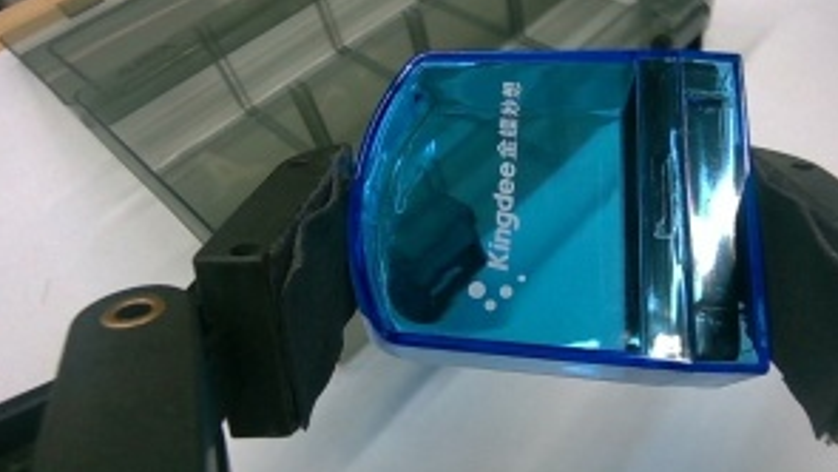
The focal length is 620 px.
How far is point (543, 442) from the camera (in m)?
0.15
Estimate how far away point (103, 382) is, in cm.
6.1
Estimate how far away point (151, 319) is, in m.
0.07
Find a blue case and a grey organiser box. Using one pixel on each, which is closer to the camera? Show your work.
Blue case: at (555, 214), depth ≈ 9.5 cm
Grey organiser box: at (225, 66), depth ≈ 23.7 cm
Comparison: 9.5 < 23.7
Closer to the camera: blue case
